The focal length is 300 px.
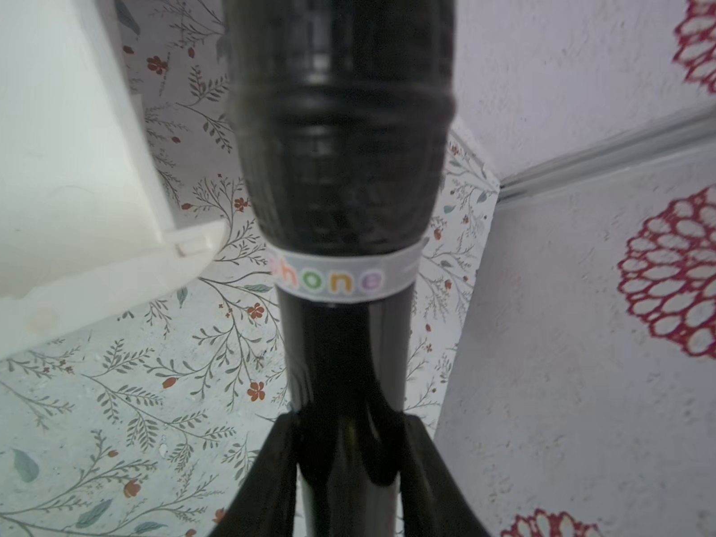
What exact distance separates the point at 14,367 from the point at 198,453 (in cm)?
15.4

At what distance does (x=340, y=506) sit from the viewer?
0.09 m

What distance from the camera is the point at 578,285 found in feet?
1.42

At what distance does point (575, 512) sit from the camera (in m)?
0.33

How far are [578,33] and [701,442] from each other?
426 millimetres

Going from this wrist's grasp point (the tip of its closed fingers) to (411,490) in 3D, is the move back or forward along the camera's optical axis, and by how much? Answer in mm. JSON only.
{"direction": "back", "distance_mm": 17}

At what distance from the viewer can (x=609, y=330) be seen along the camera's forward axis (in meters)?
0.38

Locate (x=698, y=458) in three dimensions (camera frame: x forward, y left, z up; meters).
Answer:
(0.287, -0.310, -0.161)

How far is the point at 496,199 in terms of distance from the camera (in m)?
0.60

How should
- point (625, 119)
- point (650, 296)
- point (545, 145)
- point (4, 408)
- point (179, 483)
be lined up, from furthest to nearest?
1. point (545, 145)
2. point (625, 119)
3. point (650, 296)
4. point (179, 483)
5. point (4, 408)

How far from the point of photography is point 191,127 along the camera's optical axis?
0.958 ft

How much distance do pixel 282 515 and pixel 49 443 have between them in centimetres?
27.4

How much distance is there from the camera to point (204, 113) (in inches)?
11.82

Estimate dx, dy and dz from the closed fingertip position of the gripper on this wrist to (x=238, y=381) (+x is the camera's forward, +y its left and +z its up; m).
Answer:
(0.202, 0.118, -0.057)

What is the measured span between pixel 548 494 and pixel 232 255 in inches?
16.92

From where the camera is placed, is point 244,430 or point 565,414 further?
point 565,414

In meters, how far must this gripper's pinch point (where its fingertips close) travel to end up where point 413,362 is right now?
0.34

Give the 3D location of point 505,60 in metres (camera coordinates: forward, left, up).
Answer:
(0.424, -0.207, 0.273)

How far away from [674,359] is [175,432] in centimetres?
50.3

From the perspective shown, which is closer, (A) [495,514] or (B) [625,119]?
(A) [495,514]

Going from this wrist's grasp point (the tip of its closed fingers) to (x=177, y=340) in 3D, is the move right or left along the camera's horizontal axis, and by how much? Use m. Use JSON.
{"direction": "left", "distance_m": 0.164}

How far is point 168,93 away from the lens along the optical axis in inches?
11.18

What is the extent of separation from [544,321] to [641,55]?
0.33 metres

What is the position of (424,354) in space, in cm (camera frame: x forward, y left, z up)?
(43.3, -9.4, -11.3)

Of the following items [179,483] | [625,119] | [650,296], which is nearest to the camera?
[179,483]

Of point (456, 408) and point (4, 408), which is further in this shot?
point (456, 408)

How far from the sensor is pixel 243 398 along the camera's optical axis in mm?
300
